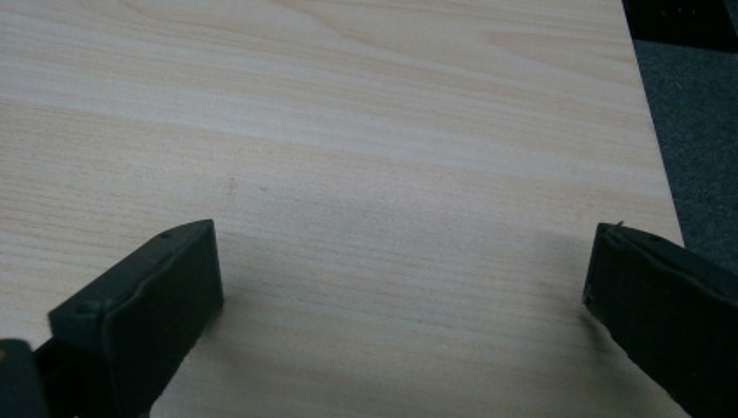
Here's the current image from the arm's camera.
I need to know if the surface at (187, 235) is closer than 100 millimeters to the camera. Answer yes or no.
yes
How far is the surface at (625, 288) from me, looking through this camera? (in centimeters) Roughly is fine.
7 centimeters
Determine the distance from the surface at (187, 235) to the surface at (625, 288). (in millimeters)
87 millimeters
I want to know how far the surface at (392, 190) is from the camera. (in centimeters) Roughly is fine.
12 centimeters
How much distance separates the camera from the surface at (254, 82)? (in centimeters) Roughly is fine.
14 centimeters
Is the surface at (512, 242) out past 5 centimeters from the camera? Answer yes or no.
yes
